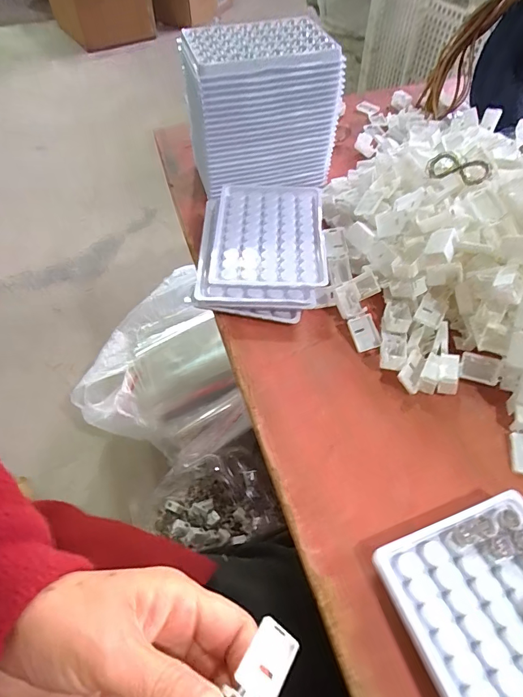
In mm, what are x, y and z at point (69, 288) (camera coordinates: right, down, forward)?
(-489, -152, 1051)

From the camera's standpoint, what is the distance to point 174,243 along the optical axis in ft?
4.222

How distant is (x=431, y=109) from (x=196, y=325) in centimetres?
50.3

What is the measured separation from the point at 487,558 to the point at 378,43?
1468 millimetres

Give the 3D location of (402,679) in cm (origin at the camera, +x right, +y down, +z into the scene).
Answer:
(6.9, 16.3, 20.3)

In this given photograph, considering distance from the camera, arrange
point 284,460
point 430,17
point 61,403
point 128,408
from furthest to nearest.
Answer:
point 430,17 → point 61,403 → point 128,408 → point 284,460

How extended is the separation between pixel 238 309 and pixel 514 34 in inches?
16.74

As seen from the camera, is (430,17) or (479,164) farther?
(430,17)

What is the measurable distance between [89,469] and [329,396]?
0.789 metres

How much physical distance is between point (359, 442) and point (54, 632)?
0.192 meters

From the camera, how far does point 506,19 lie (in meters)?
0.439

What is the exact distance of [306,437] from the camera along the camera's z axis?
27.5 cm

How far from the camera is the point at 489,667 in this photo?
194mm

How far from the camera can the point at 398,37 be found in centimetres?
115.8

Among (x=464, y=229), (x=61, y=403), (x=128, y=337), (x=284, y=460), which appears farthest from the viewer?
(x=61, y=403)

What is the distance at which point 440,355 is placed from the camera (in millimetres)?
295

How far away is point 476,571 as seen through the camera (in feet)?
0.721

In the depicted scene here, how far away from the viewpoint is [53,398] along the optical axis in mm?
903

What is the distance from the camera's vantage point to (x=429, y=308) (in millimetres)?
319

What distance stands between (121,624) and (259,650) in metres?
0.061

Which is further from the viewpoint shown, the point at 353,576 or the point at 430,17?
the point at 430,17

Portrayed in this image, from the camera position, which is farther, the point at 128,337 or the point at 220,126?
the point at 128,337

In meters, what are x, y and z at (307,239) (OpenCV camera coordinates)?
(0.039, -0.094, 0.358)
